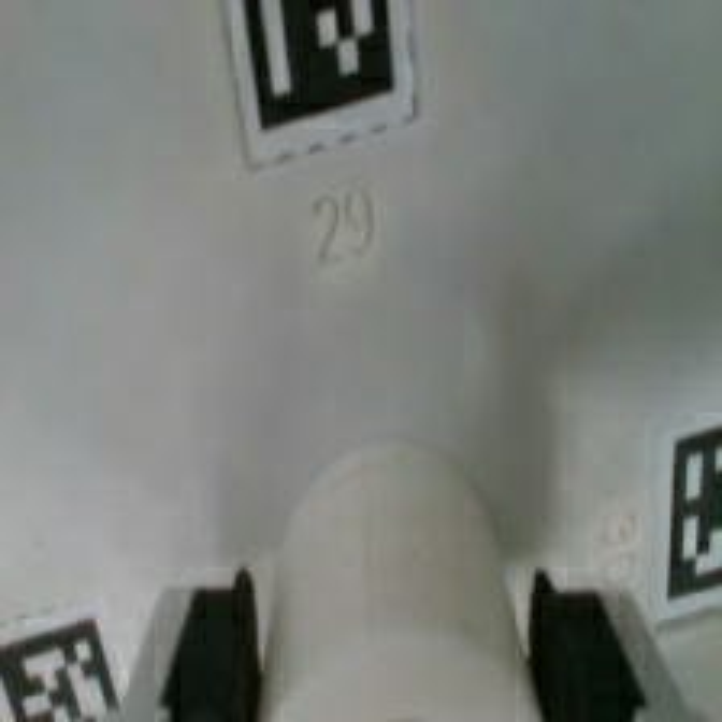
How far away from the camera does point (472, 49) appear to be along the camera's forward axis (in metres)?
0.075

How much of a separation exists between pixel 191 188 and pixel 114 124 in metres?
0.012

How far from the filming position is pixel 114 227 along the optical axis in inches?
3.12

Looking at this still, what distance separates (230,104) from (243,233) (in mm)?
11

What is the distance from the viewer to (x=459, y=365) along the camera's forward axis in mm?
87

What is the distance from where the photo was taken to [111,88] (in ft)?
0.245

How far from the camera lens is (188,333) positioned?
8.4cm

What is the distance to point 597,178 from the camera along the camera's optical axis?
3.12 inches

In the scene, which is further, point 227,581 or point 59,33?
point 227,581

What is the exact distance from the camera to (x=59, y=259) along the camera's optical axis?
0.080 m

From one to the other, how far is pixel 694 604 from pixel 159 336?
0.340 feet

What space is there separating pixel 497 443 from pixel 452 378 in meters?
0.011

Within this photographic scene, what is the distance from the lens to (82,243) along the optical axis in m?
0.080

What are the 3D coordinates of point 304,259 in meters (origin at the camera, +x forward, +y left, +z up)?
(0.082, 0.010, 0.009)

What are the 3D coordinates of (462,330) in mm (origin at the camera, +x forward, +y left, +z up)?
(85, -16, 2)

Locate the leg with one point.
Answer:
(401, 556)
